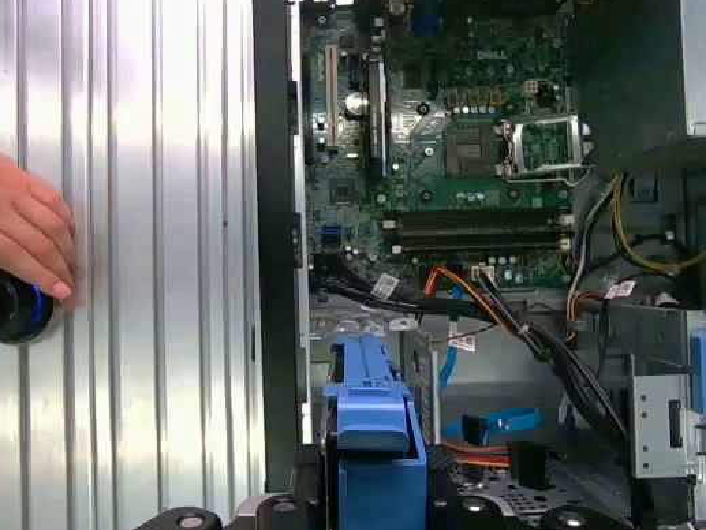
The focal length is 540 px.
**Question:** Estimate the real-world distance between the disk at <372, 462> and the surface at <7, 215>.
a. 125 cm
b. 71 cm
c. 41 cm
**Answer:** c

**Question:** What's the camera depth reading for the disk at <372, 462>?
a. 20 cm
b. 13 cm
c. 8 cm
d. 30 cm
**Answer:** b

**Question:** how far apart the surface at <385, 525> and the surface at <402, 78>
a. 21 cm
b. 40 cm
**Answer:** b

**Question:** Give the depth of the surface at <48, 140> relative to the camera.
a. 18 cm
b. 47 cm
c. 29 cm
**Answer:** b

**Question:** Between the surface at <678, 201> and the surface at <385, 525>, which is nearer the lens?
a. the surface at <678, 201>
b. the surface at <385, 525>
**Answer:** b

**Question:** For this image, determine the depth of the surface at <7, 215>.
a. 65 cm
b. 41 cm
c. 26 cm
**Answer:** b

**Question:** Please verify whether the lens is less than 100 cm from the surface at <402, 78>.
a. No
b. Yes
**Answer:** b

**Question:** From this vantage point, how far off is the surface at <317, 250>?
a. 46 cm
b. 69 cm
**Answer:** a

